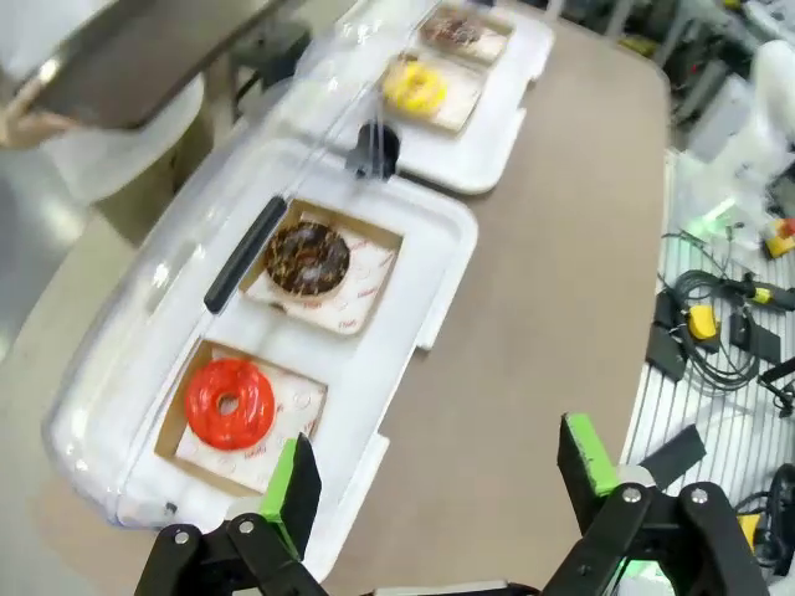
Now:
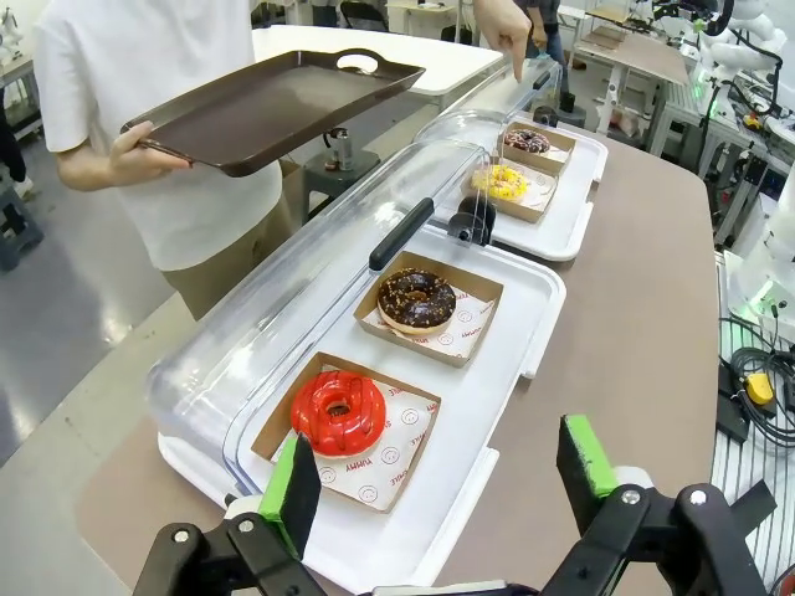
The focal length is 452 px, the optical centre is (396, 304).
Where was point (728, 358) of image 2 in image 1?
[672, 282]
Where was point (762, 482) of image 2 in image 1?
[694, 426]
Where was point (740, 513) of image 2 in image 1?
[670, 460]
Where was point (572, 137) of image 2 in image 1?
[511, 20]
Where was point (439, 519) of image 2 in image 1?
[333, 505]
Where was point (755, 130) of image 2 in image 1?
[734, 11]
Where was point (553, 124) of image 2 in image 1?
[491, 2]
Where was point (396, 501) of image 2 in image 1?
hidden
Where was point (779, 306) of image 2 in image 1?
[735, 226]
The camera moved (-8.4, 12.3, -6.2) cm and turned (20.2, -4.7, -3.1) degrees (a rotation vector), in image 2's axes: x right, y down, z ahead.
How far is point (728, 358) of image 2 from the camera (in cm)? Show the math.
Same point in image 1: (672, 282)
Lens distortion: too large to triangulate
Estimated depth ≈ 69.7 cm
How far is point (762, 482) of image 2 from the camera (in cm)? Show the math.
Same point in image 1: (694, 426)
Lens distortion: too large to triangulate
Estimated depth ≈ 50.7 cm
